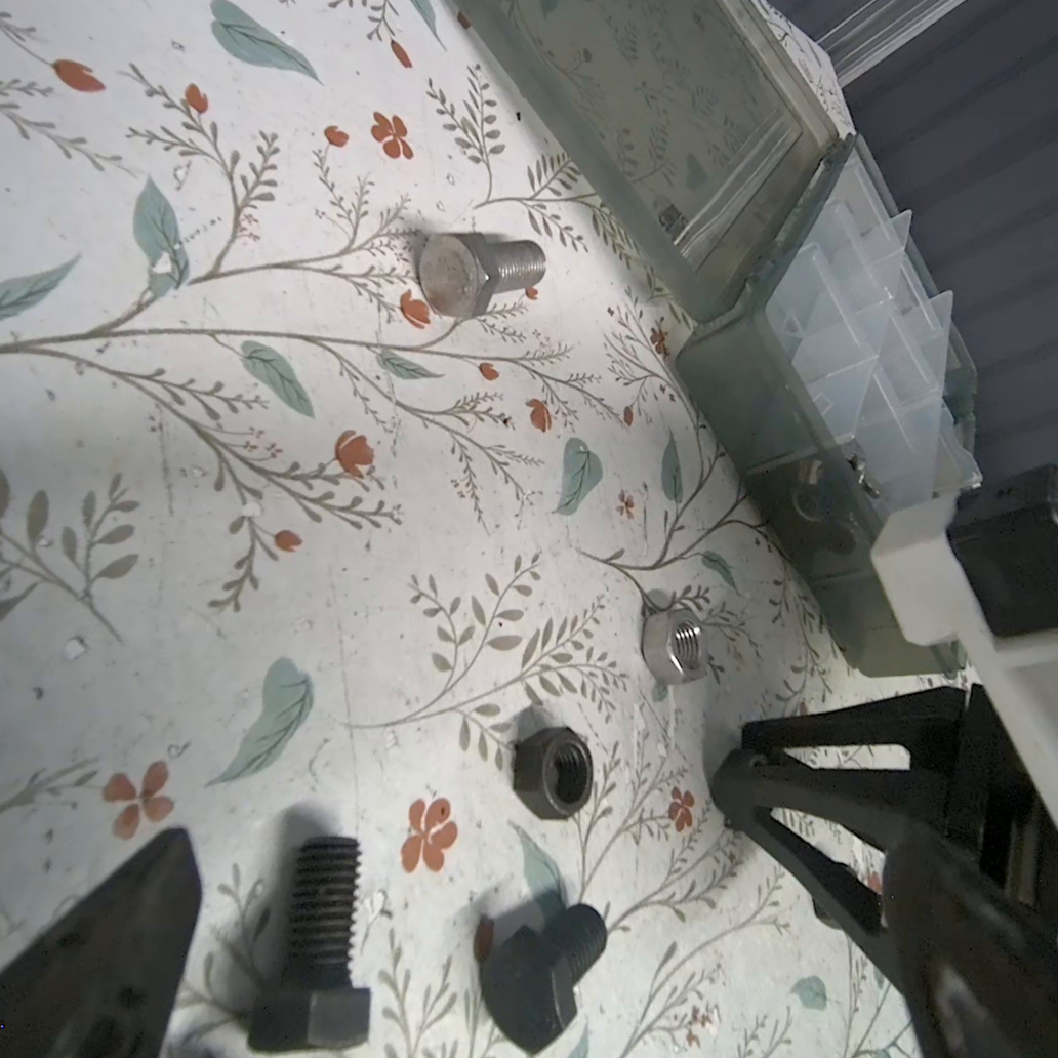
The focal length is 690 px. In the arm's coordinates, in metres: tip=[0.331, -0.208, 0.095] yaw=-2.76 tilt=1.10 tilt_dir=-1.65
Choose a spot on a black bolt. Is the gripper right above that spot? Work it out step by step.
Black bolt: at (535, 965)
Where the gripper would land: (301, 863)
Error right in the picture ≈ 0.057 m
Error up in the picture ≈ -0.021 m
Picture right, in the arm's axes = (cos(yaw), sin(yaw)) = (cos(-2.76), sin(-2.76)) = (-0.928, -0.372)
Picture up, in the arm's axes = (-sin(yaw), cos(yaw)) = (0.372, -0.928)
Move = error right × picture right + error up × picture up = 0.057 × (-0.928, -0.372) + (-0.021) × (0.372, -0.928) = (-0.061, -0.002) m
New position = tip + move = (0.331, -0.208) + (-0.061, -0.002) = (0.270, -0.210) m
Length of the move = √((-0.061)² + (-0.002)²) = 0.061 m
Lined up (within 0.02 m)? 0.061 ≥ 0.02, so no
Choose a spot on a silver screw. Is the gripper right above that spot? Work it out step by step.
Silver screw: at (468, 269)
Where the gripper would land: (301, 863)
Error right in the picture ≈ 0.022 m
Error up in the picture ≈ 0.149 m
Picture right, in the arm's axes = (cos(yaw), sin(yaw)) = (cos(-2.76), sin(-2.76)) = (-0.928, -0.372)
Picture up, in the arm's axes = (-sin(yaw), cos(yaw)) = (0.372, -0.928)
Move = error right × picture right + error up × picture up = 0.022 × (-0.928, -0.372) + 0.149 × (0.372, -0.928) = (0.035, -0.146) m
New position = tip + move = (0.331, -0.208) + (0.035, -0.146) = (0.366, -0.354) m
Length of the move = √(0.035² + (-0.146)²) = 0.150 m
Lined up (within 0.02 m)? 0.150 ≥ 0.02, so no
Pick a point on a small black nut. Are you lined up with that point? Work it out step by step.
Small black nut: at (550, 760)
Where the gripper would land: (301, 863)
Error right in the picture ≈ 0.068 m
Error up in the picture ≈ 0.022 m
Picture right, in the arm's axes = (cos(yaw), sin(yaw)) = (cos(-2.76), sin(-2.76)) = (-0.928, -0.372)
Picture up, in the arm's axes = (-sin(yaw), cos(yaw)) = (0.372, -0.928)
Move = error right × picture right + error up × picture up = 0.068 × (-0.928, -0.372) + 0.022 × (0.372, -0.928) = (-0.055, -0.046) m
New position = tip + move = (0.331, -0.208) + (-0.055, -0.046) = (0.276, -0.254) m
Length of the move = √((-0.055)² + (-0.046)²) = 0.072 m
Lined up (within 0.02 m)? 0.072 ≥ 0.02, so no
